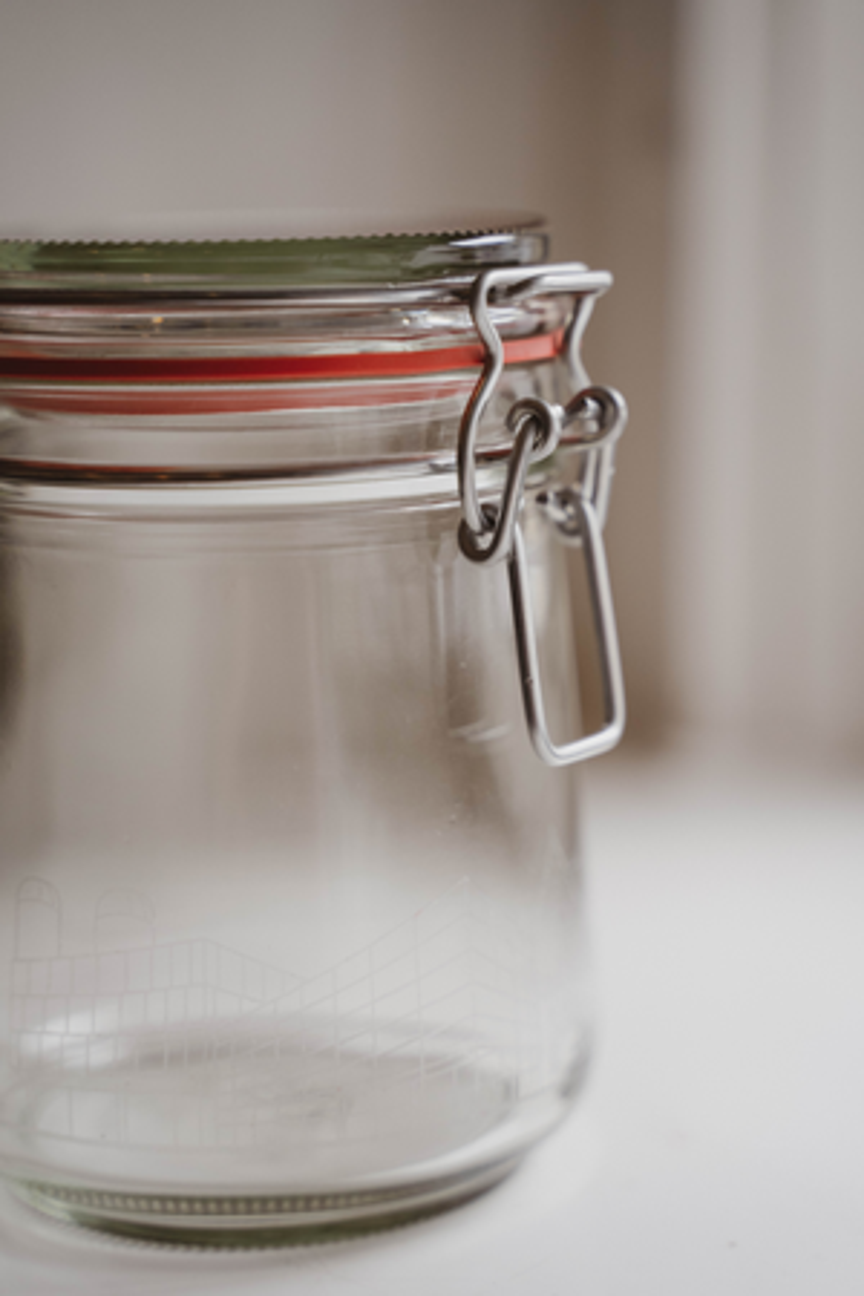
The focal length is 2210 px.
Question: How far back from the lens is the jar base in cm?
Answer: 31.7 centimeters.

